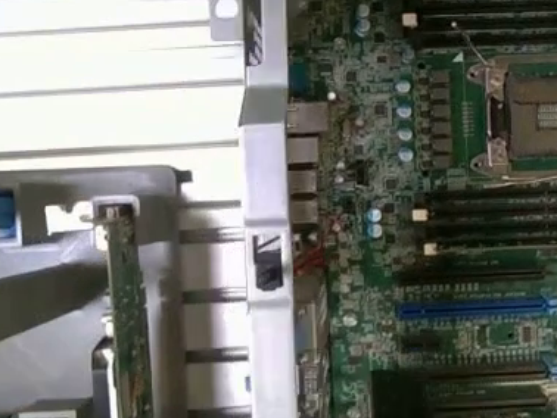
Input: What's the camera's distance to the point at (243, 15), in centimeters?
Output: roughly 22.3 cm
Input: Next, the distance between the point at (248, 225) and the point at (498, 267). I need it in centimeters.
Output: roughly 20.0 cm
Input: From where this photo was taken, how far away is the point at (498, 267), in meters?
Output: roughly 0.343 m
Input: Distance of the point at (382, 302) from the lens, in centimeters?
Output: roughly 35.3 cm
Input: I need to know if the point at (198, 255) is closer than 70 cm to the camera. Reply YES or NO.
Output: YES
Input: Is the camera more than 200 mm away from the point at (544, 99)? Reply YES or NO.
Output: YES
